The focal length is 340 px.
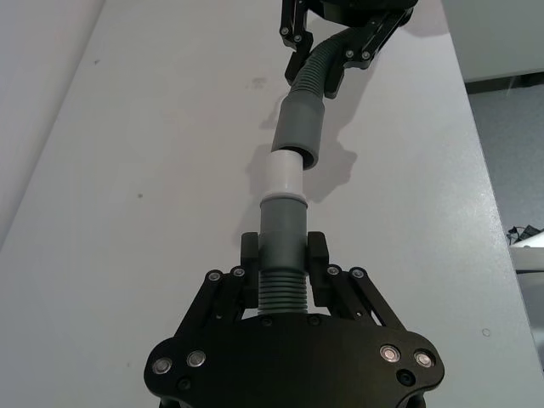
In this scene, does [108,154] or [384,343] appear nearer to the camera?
[384,343]

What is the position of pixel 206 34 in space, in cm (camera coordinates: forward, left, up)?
(46.8, 9.0, 24.1)

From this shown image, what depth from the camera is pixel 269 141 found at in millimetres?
332

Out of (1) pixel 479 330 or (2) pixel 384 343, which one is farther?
(1) pixel 479 330

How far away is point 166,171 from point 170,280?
11.7 cm

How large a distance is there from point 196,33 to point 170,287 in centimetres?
37.6

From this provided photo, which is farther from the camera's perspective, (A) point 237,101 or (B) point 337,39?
(A) point 237,101

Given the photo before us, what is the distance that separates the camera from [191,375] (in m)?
0.085

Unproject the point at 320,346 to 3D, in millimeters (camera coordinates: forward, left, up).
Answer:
(92, -13, -39)

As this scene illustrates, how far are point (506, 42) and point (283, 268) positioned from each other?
1140 millimetres

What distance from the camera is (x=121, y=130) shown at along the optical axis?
37.2 centimetres

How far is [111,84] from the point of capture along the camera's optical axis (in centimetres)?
42.6

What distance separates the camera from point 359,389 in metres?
0.079

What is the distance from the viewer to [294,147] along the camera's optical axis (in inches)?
6.91

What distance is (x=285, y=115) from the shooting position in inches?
7.09

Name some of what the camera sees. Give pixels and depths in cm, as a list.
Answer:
- sleeve (300, 131): 17.6 cm

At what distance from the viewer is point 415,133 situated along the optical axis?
310mm

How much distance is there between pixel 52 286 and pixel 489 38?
1.160 m
